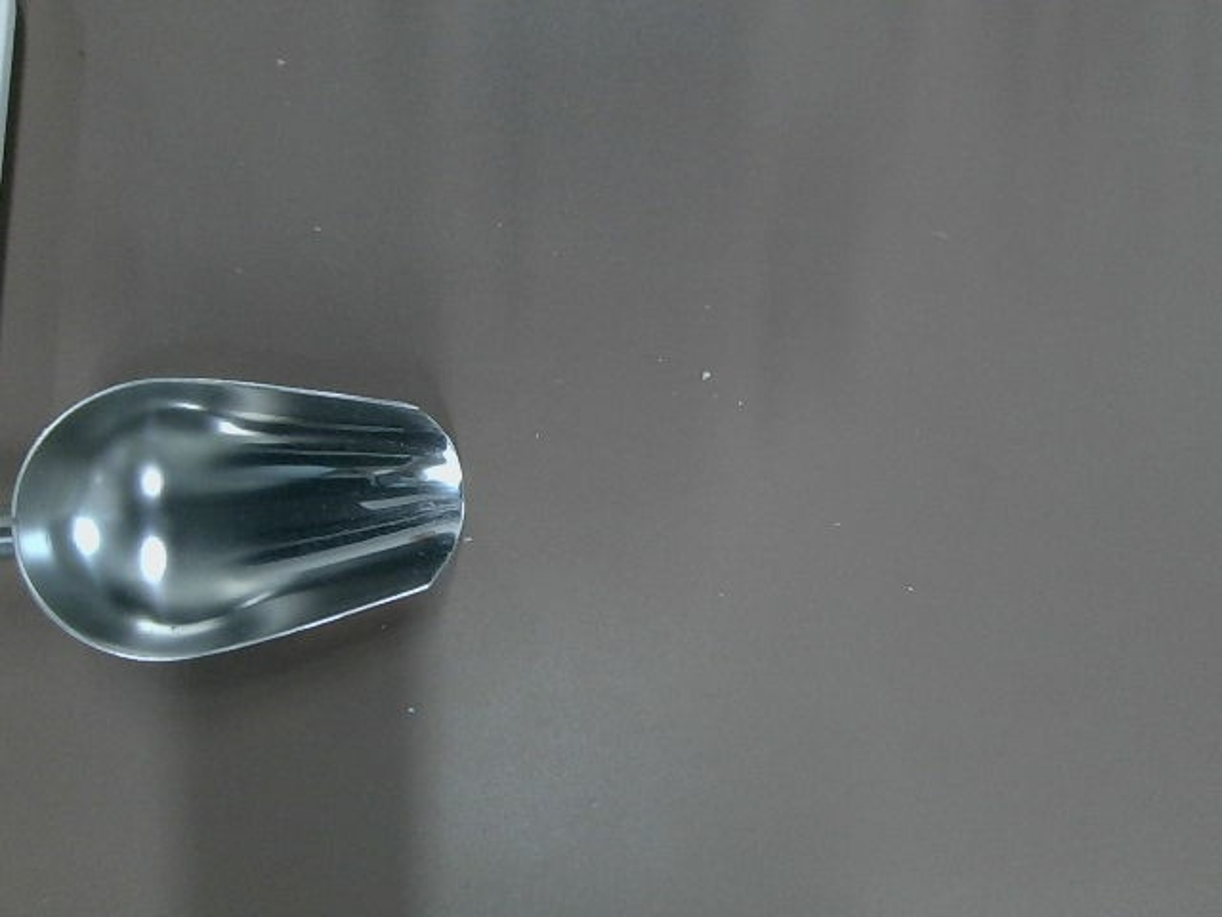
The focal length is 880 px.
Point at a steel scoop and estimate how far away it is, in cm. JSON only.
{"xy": [239, 518], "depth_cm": 32.2}
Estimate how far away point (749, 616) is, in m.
0.356
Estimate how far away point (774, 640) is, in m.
0.358
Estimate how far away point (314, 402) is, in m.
0.321
